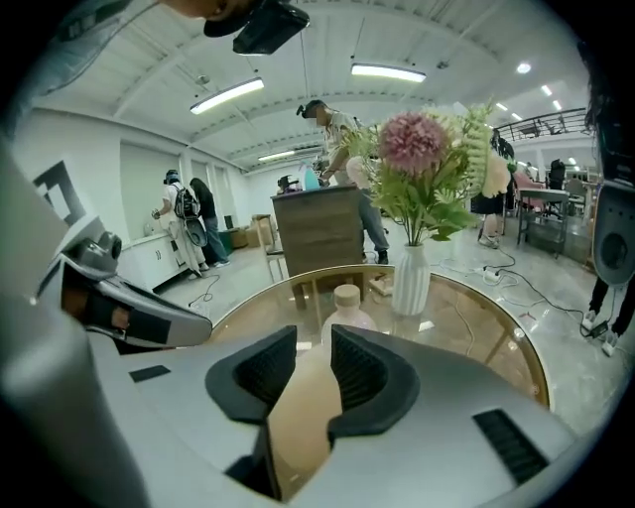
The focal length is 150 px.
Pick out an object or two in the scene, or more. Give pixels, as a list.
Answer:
- round glass table (501, 331)
- pale pink bottle (347, 317)

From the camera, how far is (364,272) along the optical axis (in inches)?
18.40

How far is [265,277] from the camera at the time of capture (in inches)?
65.39

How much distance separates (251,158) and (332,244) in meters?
4.76

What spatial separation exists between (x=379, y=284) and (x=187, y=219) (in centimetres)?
256.4

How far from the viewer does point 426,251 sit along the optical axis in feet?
5.30

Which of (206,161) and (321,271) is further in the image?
(206,161)

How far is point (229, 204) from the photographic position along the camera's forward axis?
4.10 m

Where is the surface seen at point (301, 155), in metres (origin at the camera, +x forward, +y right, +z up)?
(4.248, -0.490, 2.994)

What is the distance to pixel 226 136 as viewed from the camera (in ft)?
9.05

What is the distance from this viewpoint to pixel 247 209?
15.184ft

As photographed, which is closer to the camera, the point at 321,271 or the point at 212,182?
the point at 321,271

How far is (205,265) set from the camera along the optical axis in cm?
222.2

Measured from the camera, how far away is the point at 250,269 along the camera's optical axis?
199.7cm

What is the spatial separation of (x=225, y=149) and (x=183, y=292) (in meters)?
3.96

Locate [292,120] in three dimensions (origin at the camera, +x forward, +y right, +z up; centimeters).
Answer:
(286.2, -57.8, 306.6)

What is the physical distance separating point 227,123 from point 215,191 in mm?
1838

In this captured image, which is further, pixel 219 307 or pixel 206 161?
pixel 206 161
